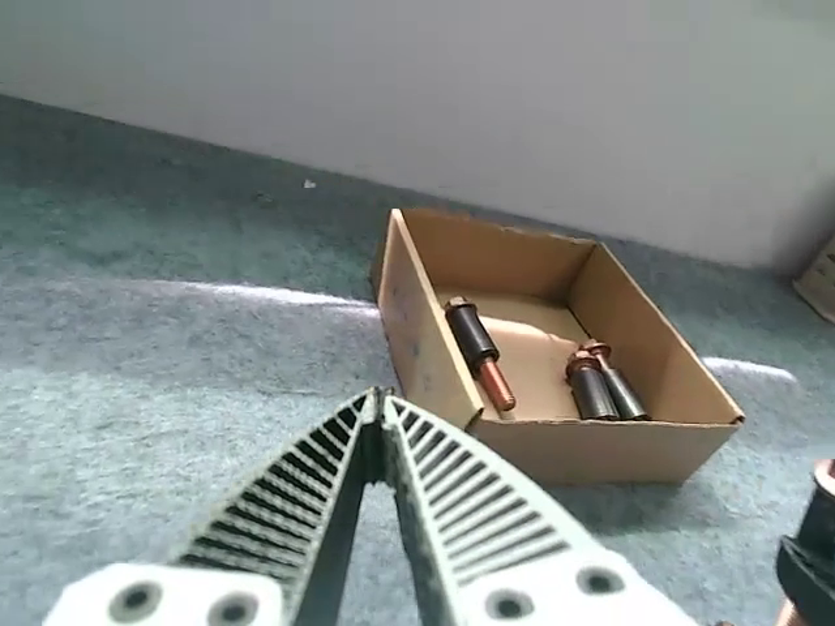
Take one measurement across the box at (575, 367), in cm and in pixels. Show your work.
Actual size ≈ 20.5 cm
Opposite edges: (383, 242), (711, 455)
Size in pixels = √((711 - 383)² + (455 - 242)²) = 391 px
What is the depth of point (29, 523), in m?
0.193
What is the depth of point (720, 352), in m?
0.437
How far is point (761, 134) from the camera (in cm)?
50.2
